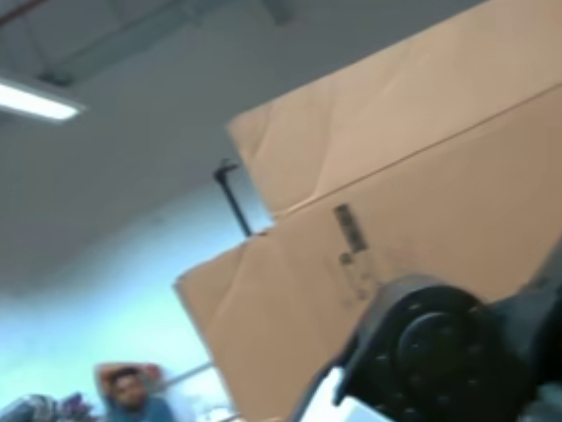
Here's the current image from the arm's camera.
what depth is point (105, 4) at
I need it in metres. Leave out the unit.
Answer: 3.4
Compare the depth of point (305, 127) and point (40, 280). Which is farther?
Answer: point (40, 280)
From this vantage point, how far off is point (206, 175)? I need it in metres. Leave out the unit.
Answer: 3.6
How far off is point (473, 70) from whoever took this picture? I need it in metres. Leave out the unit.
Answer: 0.8
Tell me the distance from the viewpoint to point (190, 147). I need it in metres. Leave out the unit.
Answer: 3.6
